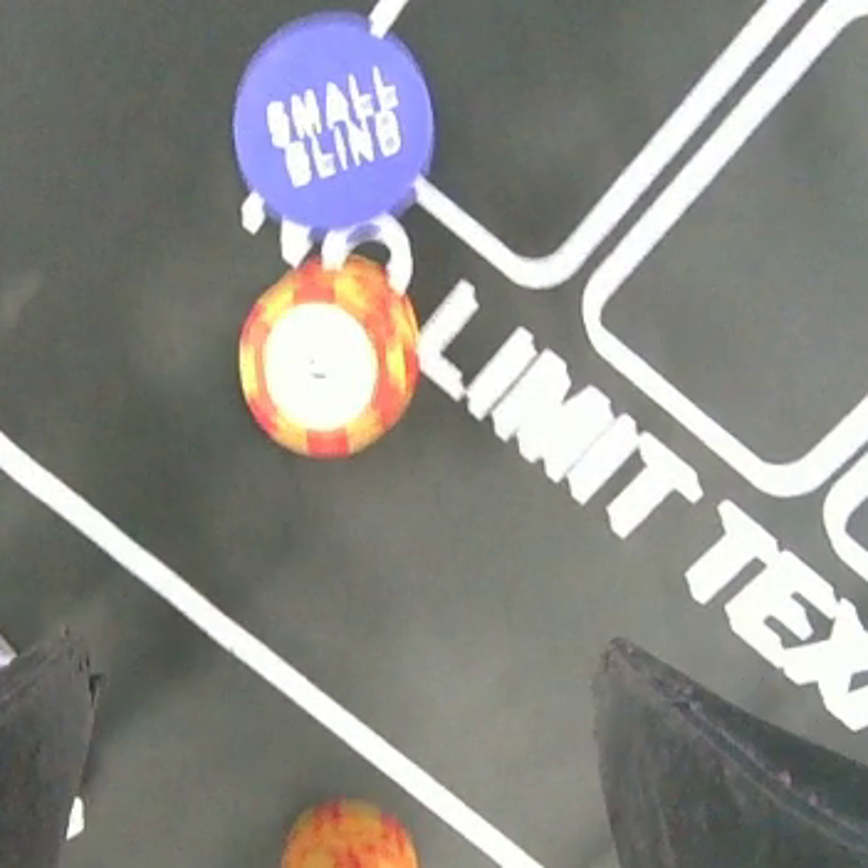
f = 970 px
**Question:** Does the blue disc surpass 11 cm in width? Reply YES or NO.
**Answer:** NO

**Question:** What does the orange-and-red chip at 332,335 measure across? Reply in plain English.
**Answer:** It's about 4.2 cm across.

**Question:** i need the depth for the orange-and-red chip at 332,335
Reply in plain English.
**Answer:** 22.8 cm or so.

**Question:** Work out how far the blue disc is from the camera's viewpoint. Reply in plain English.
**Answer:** 22.7 cm.

